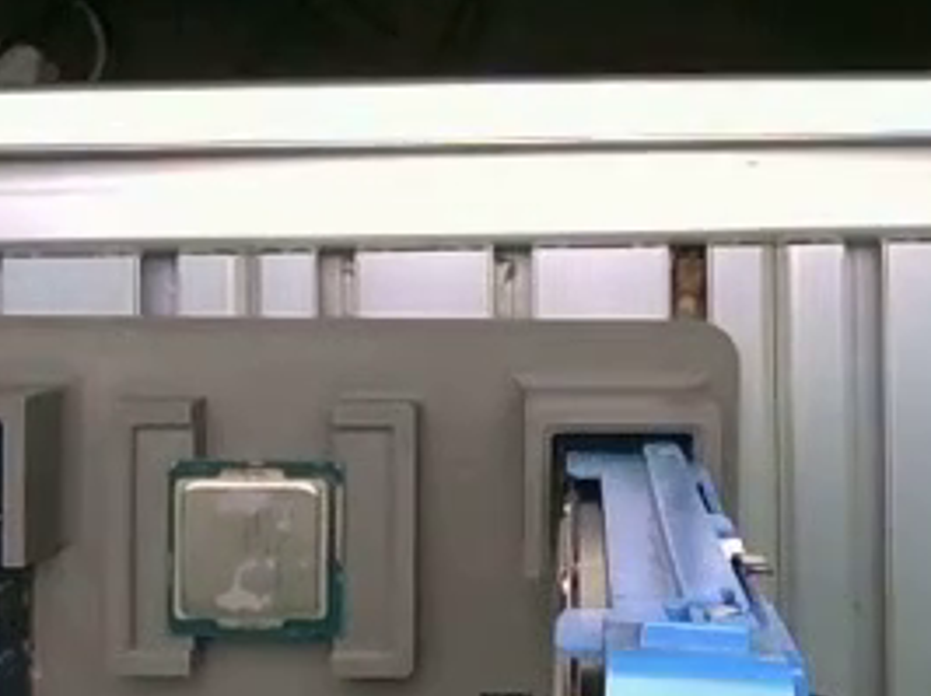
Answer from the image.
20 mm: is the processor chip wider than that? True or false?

True.

